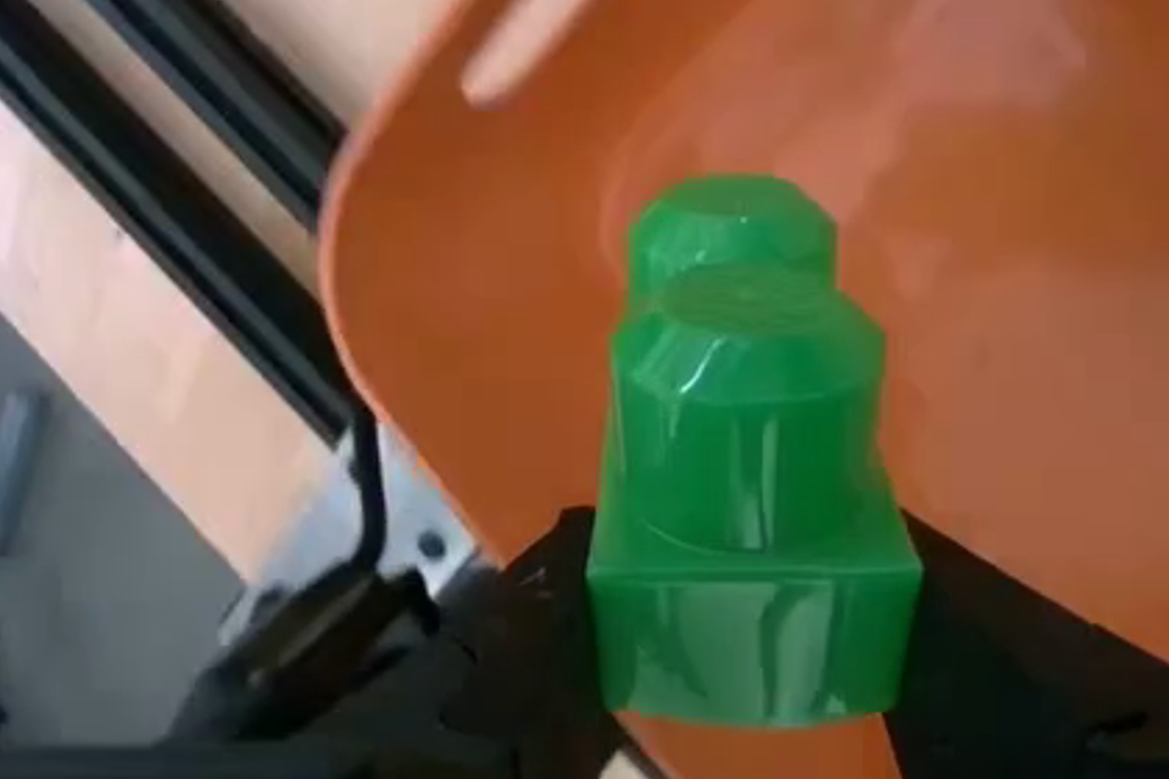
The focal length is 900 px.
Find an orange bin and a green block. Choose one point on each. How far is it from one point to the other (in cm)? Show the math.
Orange bin: pixel (1059, 307), depth ≈ 18.5 cm
Green block: pixel (744, 491), depth ≈ 8.2 cm
Gap in the image plane ≈ 8.1 cm
Depth gap = 18.5 − 8.2 = 10.3 cm
Total distance = √(gap in the image plane² + depth gap²) = √(8.1² + 10.3²) = 13.1 cm
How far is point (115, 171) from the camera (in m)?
0.27
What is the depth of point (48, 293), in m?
0.34
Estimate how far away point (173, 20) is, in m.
0.24
